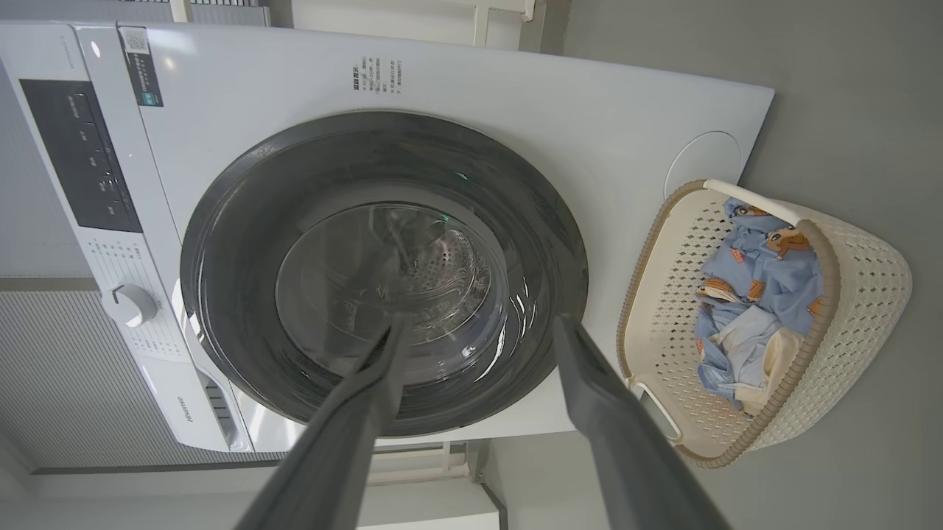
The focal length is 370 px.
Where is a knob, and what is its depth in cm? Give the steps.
Location: (129, 304)
Opposite edges: (117, 286), (141, 324)
Size in the image = √((141 - 117)² + (324 - 286)²) = 45 px
Real size ≈ 5.0 cm
Distance = focal length × real size / size in the image = 370 × 5.0 / 45 = 41.1 cm
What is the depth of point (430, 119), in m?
0.338
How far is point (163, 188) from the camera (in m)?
0.359
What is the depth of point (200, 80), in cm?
31.7
